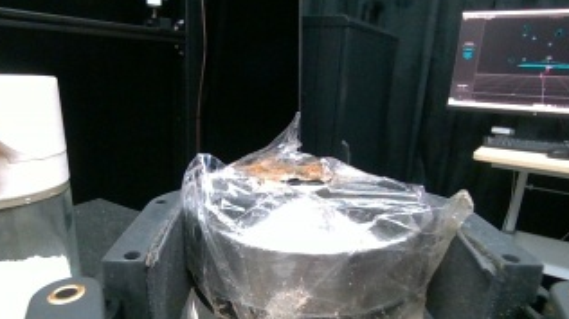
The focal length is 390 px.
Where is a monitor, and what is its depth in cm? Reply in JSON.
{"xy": [555, 62], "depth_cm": 135.1}
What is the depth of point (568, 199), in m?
1.473
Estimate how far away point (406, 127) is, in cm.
194.4
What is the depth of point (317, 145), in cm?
148.7
